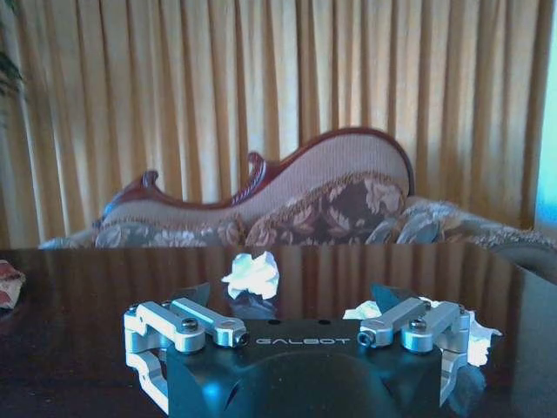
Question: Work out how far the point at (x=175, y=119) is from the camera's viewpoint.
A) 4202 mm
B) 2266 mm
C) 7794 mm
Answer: B

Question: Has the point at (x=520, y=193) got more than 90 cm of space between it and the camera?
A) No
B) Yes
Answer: B

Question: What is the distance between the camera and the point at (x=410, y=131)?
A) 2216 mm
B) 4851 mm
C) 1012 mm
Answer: A

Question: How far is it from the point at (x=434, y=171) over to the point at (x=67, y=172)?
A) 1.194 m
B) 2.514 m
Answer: B

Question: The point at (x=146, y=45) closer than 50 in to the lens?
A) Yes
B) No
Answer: B

